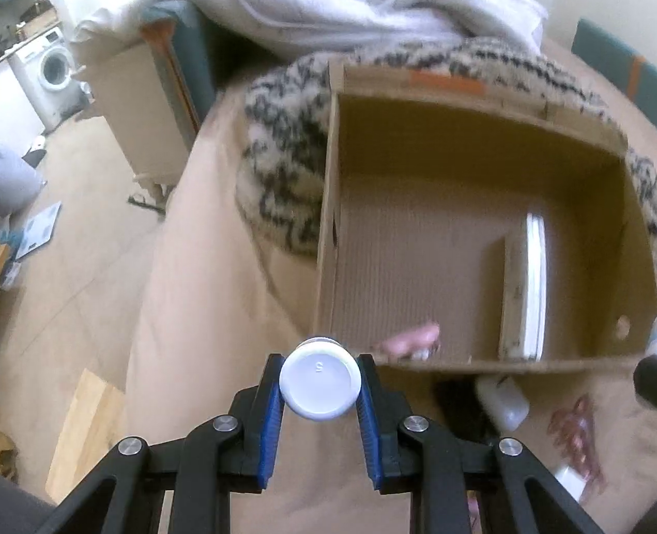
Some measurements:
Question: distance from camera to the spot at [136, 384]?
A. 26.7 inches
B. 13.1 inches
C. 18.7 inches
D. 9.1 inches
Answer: D.

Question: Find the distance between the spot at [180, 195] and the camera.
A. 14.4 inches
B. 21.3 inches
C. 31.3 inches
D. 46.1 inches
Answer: A.

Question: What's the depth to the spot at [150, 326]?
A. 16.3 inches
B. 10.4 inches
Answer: B.

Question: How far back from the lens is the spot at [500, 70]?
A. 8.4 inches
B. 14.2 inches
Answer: B.

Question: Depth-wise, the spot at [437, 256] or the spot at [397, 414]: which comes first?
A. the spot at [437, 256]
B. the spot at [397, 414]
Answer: B.

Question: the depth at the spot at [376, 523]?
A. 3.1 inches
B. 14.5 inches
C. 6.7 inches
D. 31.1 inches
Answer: C.

